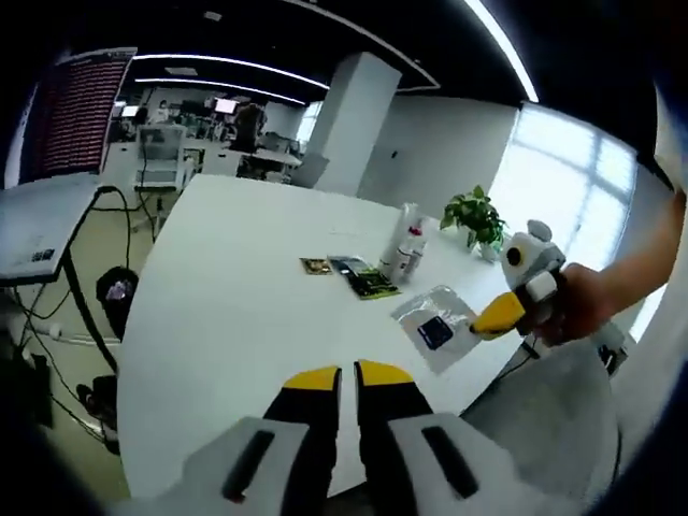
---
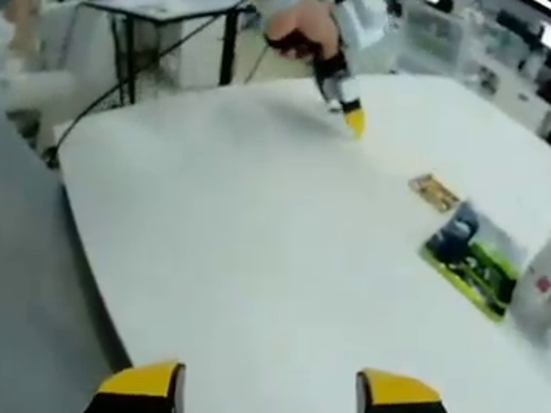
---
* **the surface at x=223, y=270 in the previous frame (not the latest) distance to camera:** 36.4 centimeters
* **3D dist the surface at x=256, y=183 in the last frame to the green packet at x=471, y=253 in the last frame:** 24.9 centimeters
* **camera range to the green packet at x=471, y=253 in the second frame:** 31.6 centimeters
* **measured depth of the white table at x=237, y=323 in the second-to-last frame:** 27.8 centimeters
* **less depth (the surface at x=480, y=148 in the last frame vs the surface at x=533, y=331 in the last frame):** the surface at x=533, y=331 in the last frame
